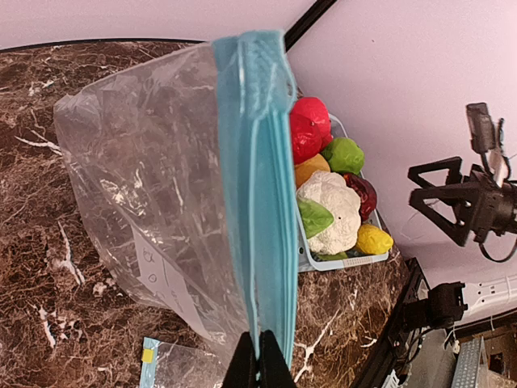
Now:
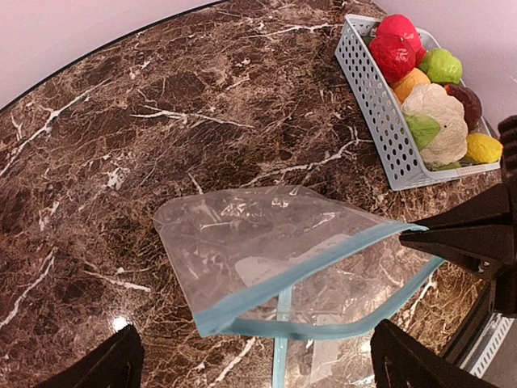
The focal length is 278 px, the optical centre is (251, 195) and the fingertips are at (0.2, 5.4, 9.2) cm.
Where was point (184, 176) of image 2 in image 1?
[53, 224]
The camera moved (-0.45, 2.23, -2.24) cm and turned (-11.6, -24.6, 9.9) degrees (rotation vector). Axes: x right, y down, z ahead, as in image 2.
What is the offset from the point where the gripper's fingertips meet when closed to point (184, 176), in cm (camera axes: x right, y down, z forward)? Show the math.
Match in image 1: (53, 224)
Lens distortion: too large to triangulate
Estimated depth ≈ 32.8 cm
Right of the camera ≈ -8.1 cm
Down from the camera ≈ -2.2 cm
From the fingertips = (right, down, depth) - fingertips = (-8.1, -2.2, 32.8) - (0.2, 5.4, 9.2) = (-8.3, -7.6, 23.6) cm
Between the fingers? no
